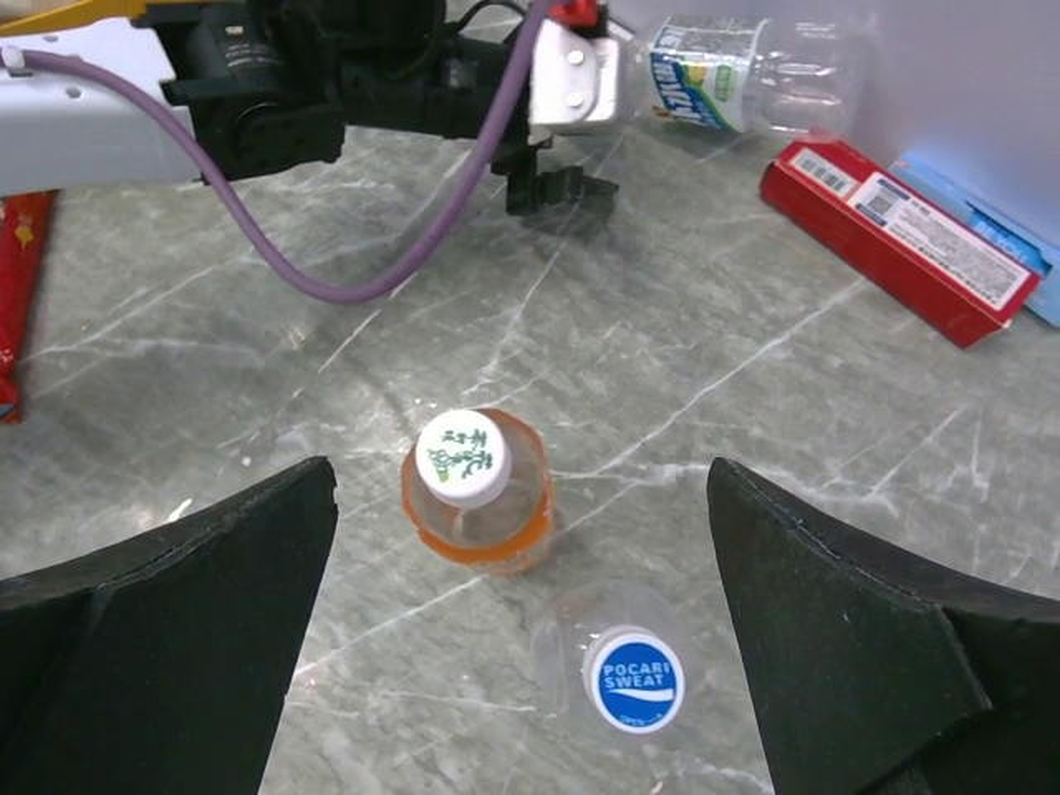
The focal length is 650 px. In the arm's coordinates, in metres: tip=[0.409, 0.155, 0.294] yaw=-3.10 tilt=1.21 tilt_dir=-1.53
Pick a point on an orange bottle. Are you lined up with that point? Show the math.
Orange bottle: pixel (497, 530)
Spot straight below the gripper: (533, 535)
Offset right in the image ≈ -0.012 m
Offset up in the image ≈ -0.001 m
Image right, in the arm's axes = (cos(yaw), sin(yaw)) = (cos(-3.10), sin(-3.10)) = (-0.999, -0.042)
Image up, in the arm's axes = (-sin(yaw), cos(yaw)) = (0.042, -0.999)
Move = offset right · image right + offset up · image up = -0.012 · (-0.999, -0.042) + (-0.001) · (0.042, -0.999) = (0.012, 0.002) m
Goal = tip + move = (0.409, 0.155) + (0.012, 0.002) = (0.421, 0.157) m
Distance to move = √(0.012² + 0.002²) = 0.012 m
Lined up (within 0.02 m)? 0.012 < 0.02, so yes
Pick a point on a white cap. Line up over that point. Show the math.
White cap: pixel (464, 454)
Spot straight below the gripper: (533, 535)
Offset right in the image ≈ -0.020 m
Offset up in the image ≈ 0.019 m
Image right, in the arm's axes = (cos(yaw), sin(yaw)) = (cos(-3.10), sin(-3.10)) = (-0.999, -0.042)
Image up, in the arm's axes = (-sin(yaw), cos(yaw)) = (0.042, -0.999)
Move = offset right · image right + offset up · image up = -0.020 · (-0.999, -0.042) + 0.019 · (0.042, -0.999) = (0.021, -0.018) m
Goal = tip + move = (0.409, 0.155) + (0.021, -0.018) = (0.430, 0.137) m
Distance to move = √(0.021² + (-0.018)²) = 0.028 m
Lined up to begin with (within 0.02 m)? 0.028 ≥ 0.02, so no
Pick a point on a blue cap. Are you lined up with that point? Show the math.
Blue cap: pixel (635, 679)
Spot straight below the gripper: (533, 535)
Offset right in the image ≈ 0.033 m
Offset up in the image ≈ -0.048 m
Image right, in the arm's axes = (cos(yaw), sin(yaw)) = (cos(-3.10), sin(-3.10)) = (-0.999, -0.042)
Image up, in the arm's axes = (-sin(yaw), cos(yaw)) = (0.042, -0.999)
Move = offset right · image right + offset up · image up = 0.033 · (-0.999, -0.042) + (-0.048) · (0.042, -0.999) = (-0.035, 0.047) m
Goal = tip + move = (0.409, 0.155) + (-0.035, 0.047) = (0.374, 0.202) m
Distance to move = √((-0.035)² + 0.047²) = 0.059 m
Lined up (within 0.02 m)? 0.059 ≥ 0.02, so no
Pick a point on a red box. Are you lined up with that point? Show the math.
Red box: pixel (895, 232)
Spot straight below the gripper: (533, 535)
Offset right in the image ≈ 0.239 m
Offset up in the image ≈ 0.217 m
Image right, in the arm's axes = (cos(yaw), sin(yaw)) = (cos(-3.10), sin(-3.10)) = (-0.999, -0.042)
Image up, in the arm's axes = (-sin(yaw), cos(yaw)) = (0.042, -0.999)
Move = offset right · image right + offset up · image up = 0.239 · (-0.999, -0.042) + 0.217 · (0.042, -0.999) = (-0.230, -0.227) m
Goal = tip + move = (0.409, 0.155) + (-0.230, -0.227) = (0.179, -0.072) m
Distance to move = √((-0.230)² + (-0.227)²) = 0.323 m
Lined up (within 0.02 m)? 0.323 ≥ 0.02, so no
